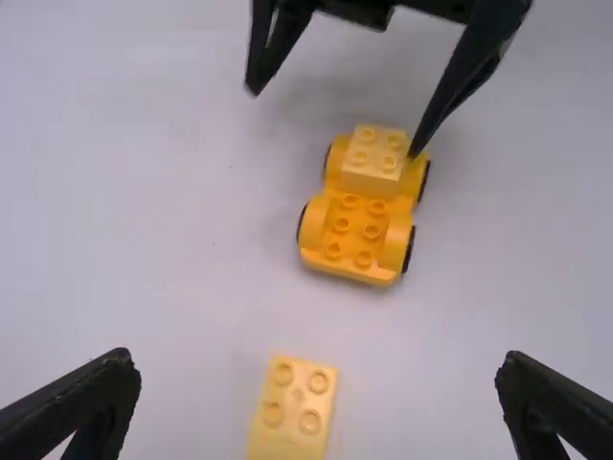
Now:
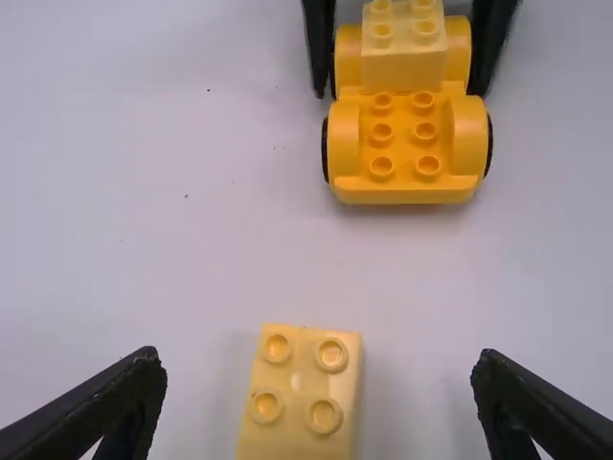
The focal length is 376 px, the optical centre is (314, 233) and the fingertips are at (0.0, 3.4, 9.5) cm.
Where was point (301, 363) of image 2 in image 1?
[298, 385]
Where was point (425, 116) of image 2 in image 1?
[377, 219]
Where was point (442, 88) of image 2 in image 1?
[395, 200]
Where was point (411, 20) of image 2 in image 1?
[382, 152]
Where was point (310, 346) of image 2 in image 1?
[305, 374]
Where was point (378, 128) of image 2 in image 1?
[340, 221]
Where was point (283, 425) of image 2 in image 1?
[283, 426]
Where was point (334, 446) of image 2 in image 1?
[316, 443]
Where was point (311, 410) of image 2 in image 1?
[302, 417]
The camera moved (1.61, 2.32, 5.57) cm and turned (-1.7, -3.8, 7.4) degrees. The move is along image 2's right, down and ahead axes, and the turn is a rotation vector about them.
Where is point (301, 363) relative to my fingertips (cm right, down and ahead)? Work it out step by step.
Match in image 1: (298, 385)
Lens distortion: small
Corrected for the turn = (298, 385) rotated by (1.7, 3.8, -7.4) degrees = (342, 372)
Disparity in x = 342 − 301 = 41 px
Pixels from centre = 342 − 314 = 28 px
Depth = (focal length × move right − pixels from centre × move ahead) ÷ disparity = (376 × 1.61 − 28 × 5.57) ÷ 41 = (605.36 − 155.96) ÷ 41 = 449.4 ÷ 41 = 11.0 cm
Right of the camera = (x − centre x) × depth ÷ focal length = (301 − 314) × 11.0 ÷ 376 = -0.4 cm
Down from the camera = (y − centre y) × depth ÷ focal length = (363 − 233) × 11.0 ÷ 376 = 3.8 cm
From the fingertips = (right, down, depth) − fingertips = (-0.4, 3.8, 11.0) − (0.0, 3.4, 9.5) = (-0.4, 0.4, 1.5) cm
Would closing now pinch that exact spot? maybe
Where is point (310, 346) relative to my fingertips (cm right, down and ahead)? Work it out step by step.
Match in image 1: (305, 374)
Lens distortion: small
Corrected for the turn = (305, 374) rotated by (1.7, 3.8, -7.4) degrees = (347, 360)
Disparity in x = 347 − 310 = 37 px
Pixels from centre = 347 − 314 = 33 px
Depth = (focal length × move right − pixels from centre × move ahead) ÷ disparity = (376 × 1.61 − 33 × 5.57) ÷ 37 = (605.36 − 183.81) ÷ 37 = 421.55 ÷ 37 = 11.4 cm
Right of the camera = (x − centre x) × depth ÷ focal length = (310 − 314) × 11.4 ÷ 376 = -0.1 cm
Down from the camera = (y − centre y) × depth ÷ focal length = (346 − 233) × 11.4 ÷ 376 = 3.4 cm
From the fingertips = (right, down, depth) − fingertips = (-0.1, 3.4, 11.4) − (0.0, 3.4, 9.5) = (-0.1, 0.0, 1.9) cm
Would closing now pinch that exact spot? no
